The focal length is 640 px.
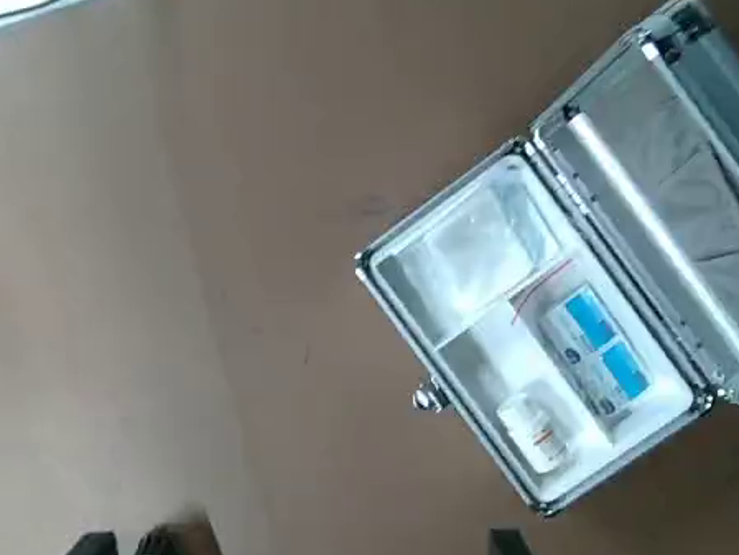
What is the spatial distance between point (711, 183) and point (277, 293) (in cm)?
37.1

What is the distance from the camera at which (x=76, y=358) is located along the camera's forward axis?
0.613 m

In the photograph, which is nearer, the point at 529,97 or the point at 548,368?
the point at 548,368

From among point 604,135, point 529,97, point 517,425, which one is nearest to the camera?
point 604,135

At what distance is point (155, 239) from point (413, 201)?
249 millimetres

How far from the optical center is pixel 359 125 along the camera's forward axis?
0.599m

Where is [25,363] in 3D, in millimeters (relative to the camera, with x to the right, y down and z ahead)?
(-343, 85, 615)

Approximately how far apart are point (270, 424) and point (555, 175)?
13.45 inches

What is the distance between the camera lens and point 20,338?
0.615 m

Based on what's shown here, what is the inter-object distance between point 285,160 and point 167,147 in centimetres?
11.5

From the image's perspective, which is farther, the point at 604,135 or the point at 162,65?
the point at 162,65

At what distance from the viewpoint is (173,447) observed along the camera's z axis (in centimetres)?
61.0

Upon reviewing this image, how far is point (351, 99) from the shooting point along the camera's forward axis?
0.600 m

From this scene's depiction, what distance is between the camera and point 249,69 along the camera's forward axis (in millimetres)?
603

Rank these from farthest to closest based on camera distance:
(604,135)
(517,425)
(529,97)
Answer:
1. (529,97)
2. (517,425)
3. (604,135)

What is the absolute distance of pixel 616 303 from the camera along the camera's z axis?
1.634 ft

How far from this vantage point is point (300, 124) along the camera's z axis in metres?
0.602

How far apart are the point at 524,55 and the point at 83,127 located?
0.420 meters

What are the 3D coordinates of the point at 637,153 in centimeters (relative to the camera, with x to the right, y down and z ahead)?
(17.7, -8.1, 43.3)

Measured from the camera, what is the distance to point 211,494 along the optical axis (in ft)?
1.997

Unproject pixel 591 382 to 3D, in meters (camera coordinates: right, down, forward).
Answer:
(0.174, 0.083, 0.502)

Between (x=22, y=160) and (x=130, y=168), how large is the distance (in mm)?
110

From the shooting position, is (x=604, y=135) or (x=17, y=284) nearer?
(x=604, y=135)
